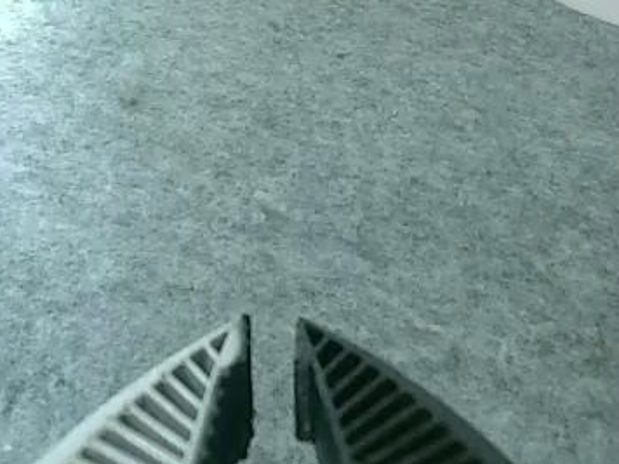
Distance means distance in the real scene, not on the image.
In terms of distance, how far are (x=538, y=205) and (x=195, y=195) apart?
123mm

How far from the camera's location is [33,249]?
24.1cm

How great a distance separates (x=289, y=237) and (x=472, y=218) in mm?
66

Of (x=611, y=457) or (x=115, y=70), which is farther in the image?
(x=115, y=70)

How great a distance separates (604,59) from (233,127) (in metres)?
0.19

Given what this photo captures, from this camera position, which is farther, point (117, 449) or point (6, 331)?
point (6, 331)

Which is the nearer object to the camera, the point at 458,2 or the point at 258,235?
the point at 258,235

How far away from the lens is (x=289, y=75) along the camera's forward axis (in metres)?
0.32

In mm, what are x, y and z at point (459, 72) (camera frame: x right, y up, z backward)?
(65, 69, -334)

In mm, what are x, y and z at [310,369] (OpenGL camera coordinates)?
(0, -20, -116)

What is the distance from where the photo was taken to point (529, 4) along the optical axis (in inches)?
15.17

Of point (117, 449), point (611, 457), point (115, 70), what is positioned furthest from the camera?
point (115, 70)

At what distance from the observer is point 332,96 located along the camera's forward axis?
0.31m

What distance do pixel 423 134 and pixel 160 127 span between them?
0.10 meters

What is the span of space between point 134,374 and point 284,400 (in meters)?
0.04

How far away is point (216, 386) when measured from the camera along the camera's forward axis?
115 millimetres

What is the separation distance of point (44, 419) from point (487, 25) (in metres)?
0.26

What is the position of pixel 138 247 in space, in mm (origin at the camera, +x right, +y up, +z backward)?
(-53, -5, -247)

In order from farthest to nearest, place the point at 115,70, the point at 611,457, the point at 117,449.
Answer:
the point at 115,70 > the point at 611,457 > the point at 117,449

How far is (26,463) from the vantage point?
200 millimetres

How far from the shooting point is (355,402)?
0.344 feet

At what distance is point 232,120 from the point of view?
292mm

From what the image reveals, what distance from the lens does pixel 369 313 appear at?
24.2 centimetres
